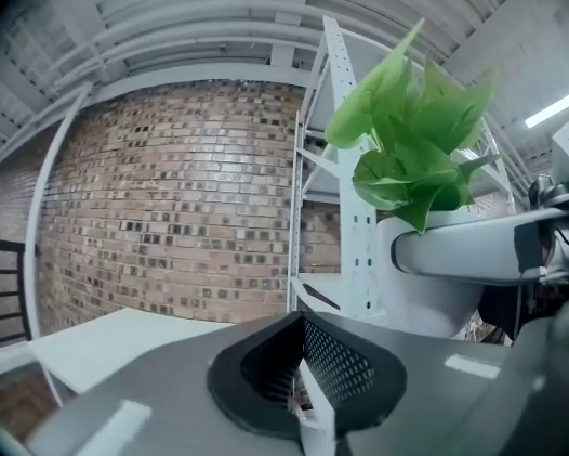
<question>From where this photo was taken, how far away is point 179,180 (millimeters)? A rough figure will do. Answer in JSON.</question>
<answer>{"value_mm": 828}</answer>
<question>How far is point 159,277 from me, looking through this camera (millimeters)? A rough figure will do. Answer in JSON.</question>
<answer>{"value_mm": 735}</answer>
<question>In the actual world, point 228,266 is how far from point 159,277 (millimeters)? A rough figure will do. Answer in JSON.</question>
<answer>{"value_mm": 387}</answer>
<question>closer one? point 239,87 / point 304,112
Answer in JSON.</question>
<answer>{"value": "point 304,112"}</answer>
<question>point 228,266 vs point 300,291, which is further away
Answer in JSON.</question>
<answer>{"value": "point 228,266"}</answer>
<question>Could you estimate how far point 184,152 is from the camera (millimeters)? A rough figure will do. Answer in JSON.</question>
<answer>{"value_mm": 857}</answer>
